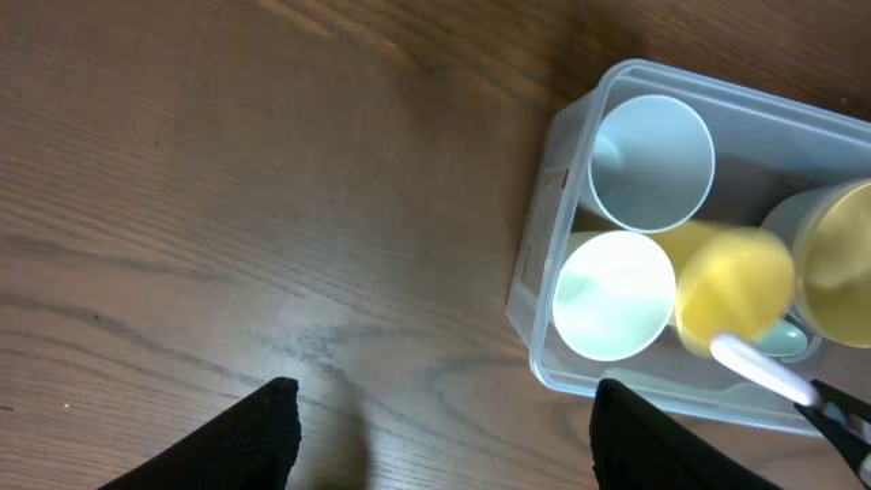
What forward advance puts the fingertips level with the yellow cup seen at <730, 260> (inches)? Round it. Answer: Around 7 in
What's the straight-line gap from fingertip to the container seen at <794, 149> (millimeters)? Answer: Around 329 mm
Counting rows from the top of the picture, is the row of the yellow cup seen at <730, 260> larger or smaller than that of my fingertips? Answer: Smaller
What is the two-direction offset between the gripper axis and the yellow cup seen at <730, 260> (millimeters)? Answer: Right by 180 mm, then down by 57 mm
